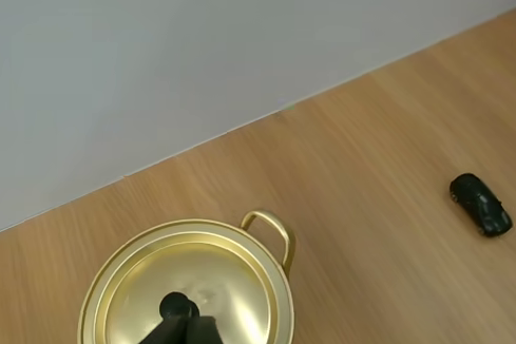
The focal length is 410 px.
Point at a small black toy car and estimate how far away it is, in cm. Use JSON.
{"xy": [480, 203], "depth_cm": 38.2}
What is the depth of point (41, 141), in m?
0.383
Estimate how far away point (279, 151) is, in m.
0.462
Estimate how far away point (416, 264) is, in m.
0.383
